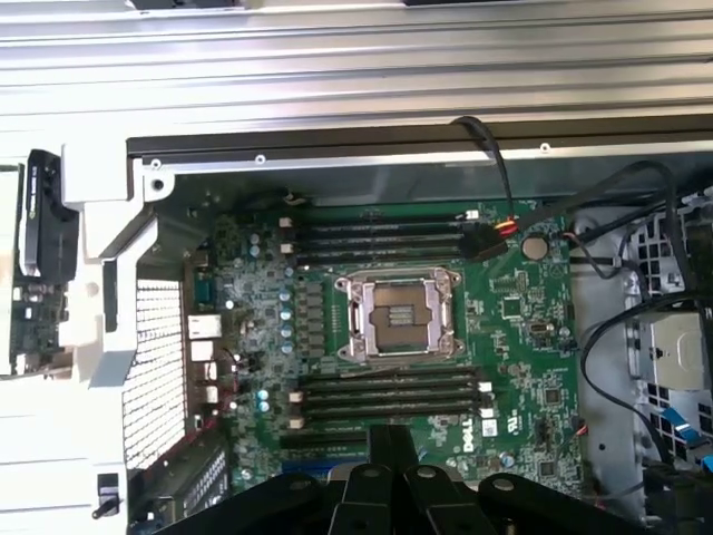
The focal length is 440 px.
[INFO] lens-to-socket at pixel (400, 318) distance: 35.8cm
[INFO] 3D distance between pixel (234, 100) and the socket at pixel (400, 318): 23.8cm
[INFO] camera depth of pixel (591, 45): 38.4cm
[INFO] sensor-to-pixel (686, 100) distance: 37.9cm
